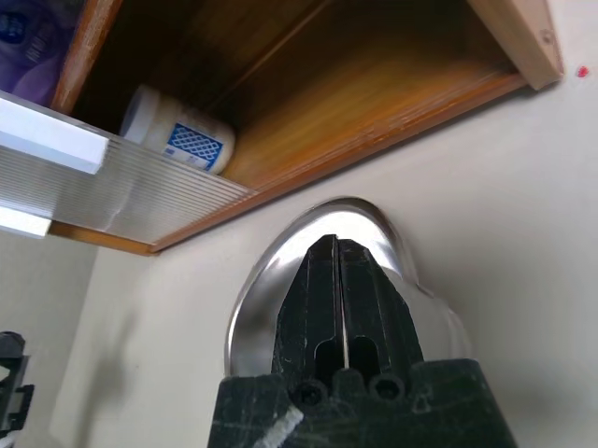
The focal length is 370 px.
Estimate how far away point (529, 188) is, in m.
0.172
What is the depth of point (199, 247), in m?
0.418
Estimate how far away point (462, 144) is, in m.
0.204
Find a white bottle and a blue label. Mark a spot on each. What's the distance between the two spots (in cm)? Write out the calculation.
White bottle: pixel (159, 123), depth ≈ 32.4 cm
Blue label: pixel (185, 139), depth ≈ 34.0 cm
Offset in the image plane ≈ 2.1 cm
Depth offset = 34.0 - 32.4 = 1.6 cm
Distance = √(offset in the image plane² + depth offset²) = √(2.1² + 1.6²) = 2.6 cm
